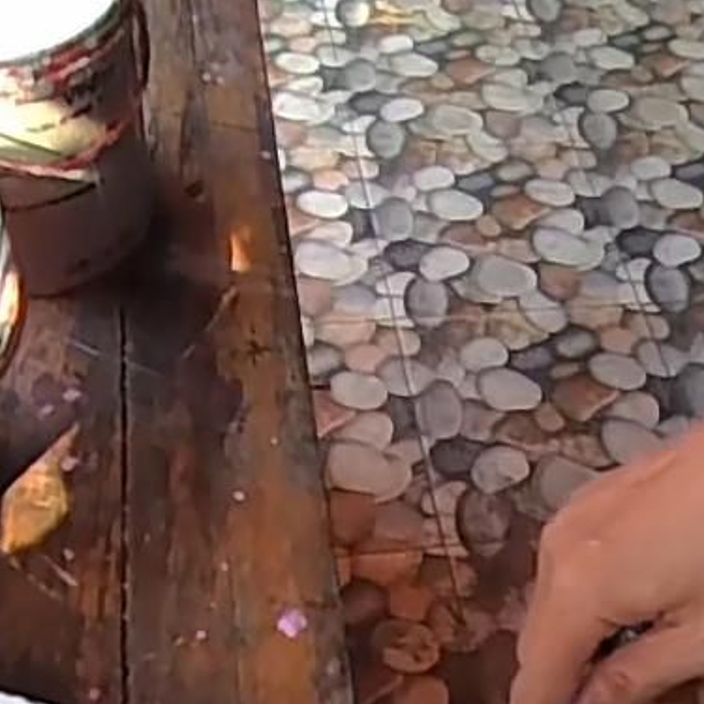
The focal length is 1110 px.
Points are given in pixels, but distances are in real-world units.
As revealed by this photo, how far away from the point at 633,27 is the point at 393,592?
55.63 inches

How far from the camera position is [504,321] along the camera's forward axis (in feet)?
5.705

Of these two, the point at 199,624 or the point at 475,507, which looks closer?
the point at 199,624

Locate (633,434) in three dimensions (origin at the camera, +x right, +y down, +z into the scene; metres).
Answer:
(0.410, 0.120, 1.626)

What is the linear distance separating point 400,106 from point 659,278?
57.7cm

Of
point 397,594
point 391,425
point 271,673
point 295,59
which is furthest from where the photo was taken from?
point 295,59

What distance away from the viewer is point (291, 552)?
0.634 m

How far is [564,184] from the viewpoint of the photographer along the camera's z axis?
1.960 metres

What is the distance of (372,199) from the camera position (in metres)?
1.909

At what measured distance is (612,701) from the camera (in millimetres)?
372

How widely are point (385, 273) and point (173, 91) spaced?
0.909 meters

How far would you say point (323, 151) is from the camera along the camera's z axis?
76.87 inches

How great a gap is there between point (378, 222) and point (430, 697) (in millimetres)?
831

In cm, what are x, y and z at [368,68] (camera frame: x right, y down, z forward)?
(3.2, -54.6, 212.7)

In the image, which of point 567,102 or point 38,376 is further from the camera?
point 567,102

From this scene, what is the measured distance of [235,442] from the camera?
68.1cm

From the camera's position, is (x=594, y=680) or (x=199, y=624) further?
(x=199, y=624)

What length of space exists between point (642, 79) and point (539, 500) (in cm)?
101.8

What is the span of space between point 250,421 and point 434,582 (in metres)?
0.800

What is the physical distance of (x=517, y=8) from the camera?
2.295 metres

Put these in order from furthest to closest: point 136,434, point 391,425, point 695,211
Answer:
point 695,211 > point 391,425 > point 136,434

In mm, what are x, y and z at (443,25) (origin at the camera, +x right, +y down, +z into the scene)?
(185, -656, 2218)

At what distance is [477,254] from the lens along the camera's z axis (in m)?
1.823
